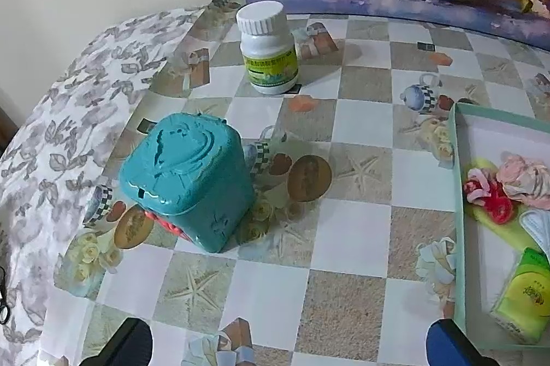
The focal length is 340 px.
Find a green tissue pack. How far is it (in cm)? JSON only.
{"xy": [529, 294], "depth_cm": 20.2}
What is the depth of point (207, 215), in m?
0.239
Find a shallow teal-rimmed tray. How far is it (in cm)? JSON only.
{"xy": [458, 201], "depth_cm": 25.1}
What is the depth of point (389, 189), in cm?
29.4
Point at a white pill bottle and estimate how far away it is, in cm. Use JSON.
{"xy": [267, 40], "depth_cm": 30.8}
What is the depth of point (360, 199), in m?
0.293
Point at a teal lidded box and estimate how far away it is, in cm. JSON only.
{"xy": [190, 182], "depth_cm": 21.6}
